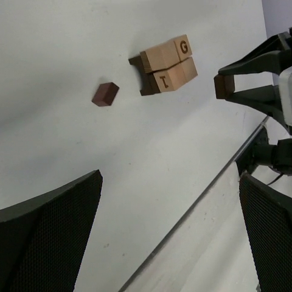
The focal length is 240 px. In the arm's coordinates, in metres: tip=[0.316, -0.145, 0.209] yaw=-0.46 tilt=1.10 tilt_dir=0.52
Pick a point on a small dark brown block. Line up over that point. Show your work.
Small dark brown block: at (105, 94)
Going straight down, the gripper lands at: (52, 155)
Offset right in the picture ~ 0.054 m
Offset up in the picture ~ 0.077 m
Picture right, in the arm's axes = (cos(yaw), sin(yaw)) = (cos(-0.46), sin(-0.46)) = (0.896, -0.444)
Picture up, in the arm's axes = (-sin(yaw), cos(yaw)) = (0.444, 0.896)
Move = offset right * picture right + offset up * picture up = 0.054 * (0.896, -0.444) + 0.077 * (0.444, 0.896) = (0.083, 0.045) m
New position = tip + move = (0.316, -0.145) + (0.083, 0.045) = (0.399, -0.100) m
Length of the move = sqrt(0.083**2 + 0.045**2) = 0.094 m
Lined up to begin with (within 0.02 m)? 0.094 >= 0.02, so no
